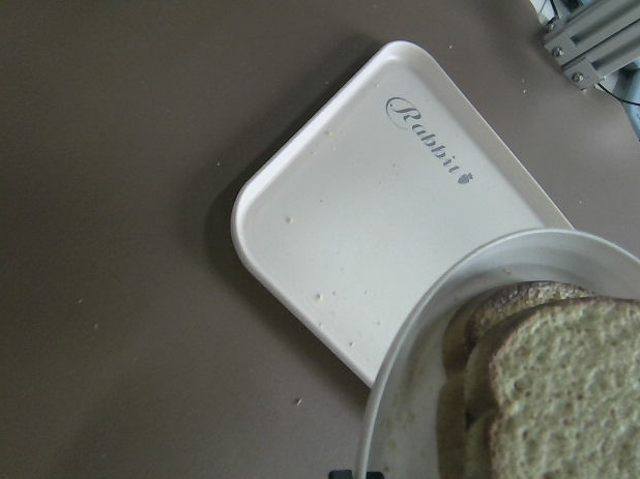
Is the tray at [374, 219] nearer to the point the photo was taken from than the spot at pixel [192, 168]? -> No
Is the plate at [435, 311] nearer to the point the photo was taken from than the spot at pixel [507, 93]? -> Yes
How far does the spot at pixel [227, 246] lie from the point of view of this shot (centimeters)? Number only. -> 25.7
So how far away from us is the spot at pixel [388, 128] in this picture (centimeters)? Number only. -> 33.5
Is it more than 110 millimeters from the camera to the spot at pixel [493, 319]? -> Yes
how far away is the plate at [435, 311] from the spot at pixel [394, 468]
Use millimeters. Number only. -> 59
